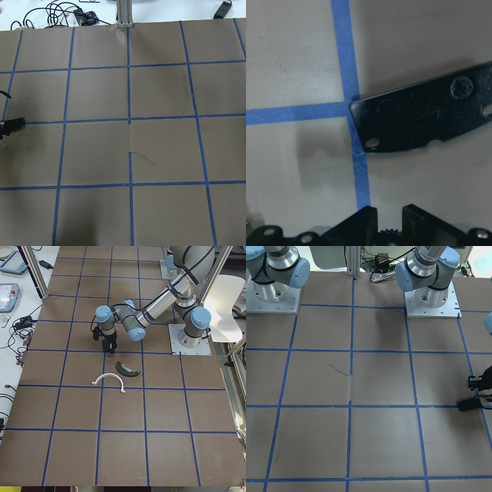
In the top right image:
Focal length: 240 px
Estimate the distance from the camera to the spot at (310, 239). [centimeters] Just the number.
10.6
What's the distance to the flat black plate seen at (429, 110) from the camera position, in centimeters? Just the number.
14.3
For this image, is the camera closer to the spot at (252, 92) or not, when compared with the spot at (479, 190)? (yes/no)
Yes
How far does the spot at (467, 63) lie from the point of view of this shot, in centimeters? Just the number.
14.6
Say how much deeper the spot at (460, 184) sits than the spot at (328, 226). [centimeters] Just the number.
5.3
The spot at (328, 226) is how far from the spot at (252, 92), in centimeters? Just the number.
9.1
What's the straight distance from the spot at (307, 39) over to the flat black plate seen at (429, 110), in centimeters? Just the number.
8.3
